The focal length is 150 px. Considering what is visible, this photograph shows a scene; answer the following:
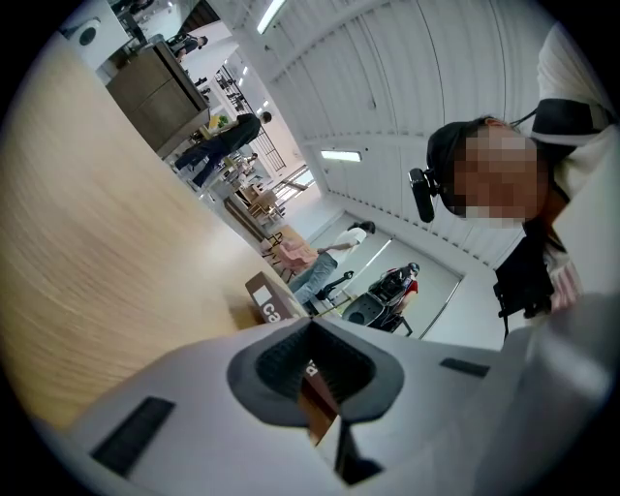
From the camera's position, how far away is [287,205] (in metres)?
4.855

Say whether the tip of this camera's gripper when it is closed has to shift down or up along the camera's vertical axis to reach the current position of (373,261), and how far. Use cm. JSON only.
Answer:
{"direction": "down", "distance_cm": 27.5}

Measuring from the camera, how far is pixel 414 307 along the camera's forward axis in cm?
206.7

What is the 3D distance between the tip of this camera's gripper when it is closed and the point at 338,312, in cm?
252.6

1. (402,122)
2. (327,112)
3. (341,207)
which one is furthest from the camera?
(341,207)

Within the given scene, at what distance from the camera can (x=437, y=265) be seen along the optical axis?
7.171 feet

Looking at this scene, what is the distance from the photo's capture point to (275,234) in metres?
3.825

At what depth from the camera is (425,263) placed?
2.325 meters

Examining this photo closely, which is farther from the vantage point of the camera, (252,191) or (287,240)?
(252,191)

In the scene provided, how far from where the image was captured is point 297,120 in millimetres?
2959

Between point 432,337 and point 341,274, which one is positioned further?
point 341,274

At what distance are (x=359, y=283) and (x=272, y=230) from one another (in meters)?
2.915

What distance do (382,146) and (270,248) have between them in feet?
9.272

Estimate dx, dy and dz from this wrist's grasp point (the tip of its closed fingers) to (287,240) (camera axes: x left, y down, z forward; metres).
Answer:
(0.471, -0.146, 2.725)

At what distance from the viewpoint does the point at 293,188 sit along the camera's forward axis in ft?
14.901

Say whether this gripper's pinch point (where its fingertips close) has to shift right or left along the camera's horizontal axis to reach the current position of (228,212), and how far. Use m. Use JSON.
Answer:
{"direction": "left", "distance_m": 1.749}

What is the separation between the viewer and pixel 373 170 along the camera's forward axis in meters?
2.525

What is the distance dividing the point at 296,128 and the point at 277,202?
89.04 inches

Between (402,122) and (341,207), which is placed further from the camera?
(341,207)

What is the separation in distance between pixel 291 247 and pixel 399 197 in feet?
7.716

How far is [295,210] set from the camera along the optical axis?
467.9 cm

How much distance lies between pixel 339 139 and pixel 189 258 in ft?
10.665

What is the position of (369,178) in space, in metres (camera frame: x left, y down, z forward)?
(-1.239, -1.410, 2.800)

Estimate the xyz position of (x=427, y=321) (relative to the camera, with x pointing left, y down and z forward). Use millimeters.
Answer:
(-1902, 1236, 1841)

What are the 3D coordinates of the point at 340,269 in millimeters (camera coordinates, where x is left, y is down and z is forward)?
(-655, 539, 3150)

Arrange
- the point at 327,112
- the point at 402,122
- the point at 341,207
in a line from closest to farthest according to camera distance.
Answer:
the point at 402,122 < the point at 327,112 < the point at 341,207

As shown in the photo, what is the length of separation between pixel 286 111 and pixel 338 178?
7.177ft
